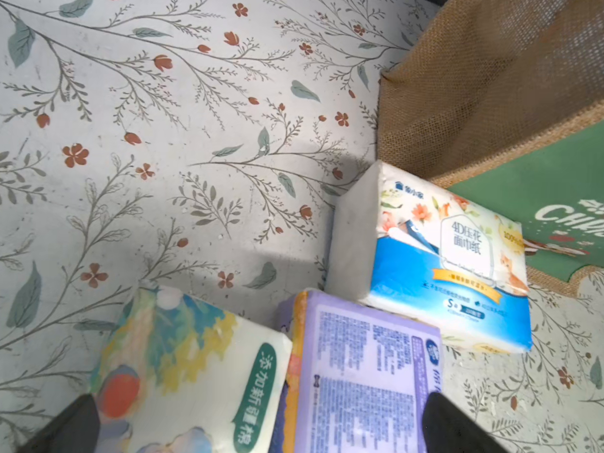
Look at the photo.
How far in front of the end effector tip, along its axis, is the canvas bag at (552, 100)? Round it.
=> 5 inches
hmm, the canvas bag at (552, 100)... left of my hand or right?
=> right
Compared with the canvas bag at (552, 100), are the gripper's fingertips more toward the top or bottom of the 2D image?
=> bottom
